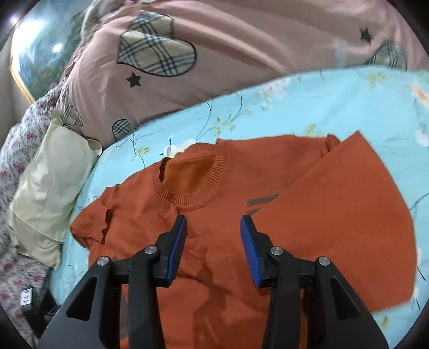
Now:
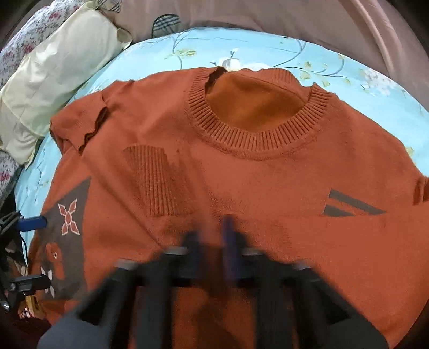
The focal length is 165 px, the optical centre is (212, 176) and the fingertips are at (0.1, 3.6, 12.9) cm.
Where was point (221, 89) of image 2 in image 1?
[168, 175]
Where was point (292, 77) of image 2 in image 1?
[203, 144]
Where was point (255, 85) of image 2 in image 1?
[184, 164]
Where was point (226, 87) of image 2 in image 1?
[170, 172]
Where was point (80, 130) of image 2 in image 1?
[97, 229]
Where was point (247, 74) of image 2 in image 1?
[179, 158]
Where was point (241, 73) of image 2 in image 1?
[175, 159]
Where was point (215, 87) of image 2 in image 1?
[164, 175]
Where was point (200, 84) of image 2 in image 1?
[157, 177]
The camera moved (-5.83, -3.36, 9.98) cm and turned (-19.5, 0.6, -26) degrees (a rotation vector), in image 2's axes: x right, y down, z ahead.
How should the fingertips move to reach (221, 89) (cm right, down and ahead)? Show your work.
Match in image 1: (168, 175)
Lens distortion: too large to triangulate
Estimated depth ≈ 15.7 cm
Right of the camera ≈ 0.9 cm
Down from the camera ≈ -9.2 cm
From the fingertips = (right, down, depth) - fingertips = (0.9, -9.2, 15.7) - (0.1, 3.6, 12.9) = (0.8, -12.8, 2.8) cm
Between the fingers? no
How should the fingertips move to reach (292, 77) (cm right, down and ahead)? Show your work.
Match in image 1: (203, 144)
Lens distortion: too large to triangulate
Estimated depth ≈ 13.7 cm
Right of the camera ≈ 8.5 cm
Down from the camera ≈ -10.6 cm
From the fingertips = (right, down, depth) - fingertips = (8.5, -10.6, 13.7) - (0.1, 3.6, 12.9) = (8.4, -14.2, 0.8) cm
Between the fingers? no
